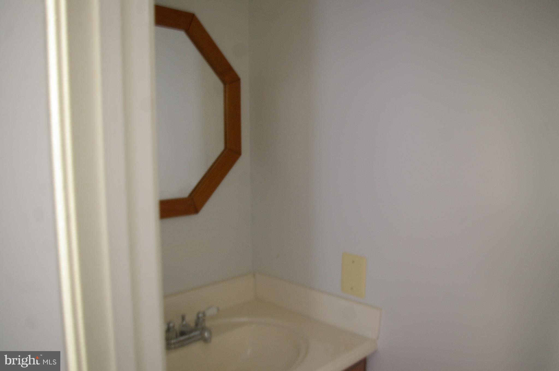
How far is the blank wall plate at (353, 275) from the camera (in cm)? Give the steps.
Opposite edges: (354, 254), (353, 296)
Real size ≈ 12.8 cm
Apparent size = √((354 - 353)² + (296 - 254)²) = 42 px
Focal length ≈ 420 px
Distance = focal length × real size / apparent size = 420 × 12.8 / 42 = 128.0 cm
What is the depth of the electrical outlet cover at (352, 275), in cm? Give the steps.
Opposite edges: (355, 254), (353, 296)
Real size ≈ 12.8 cm
Apparent size = √((355 - 353)² + (296 - 254)²) = 42 px
Distance = focal length × real size / apparent size = 420 × 12.8 / 42 = 128.0 cm
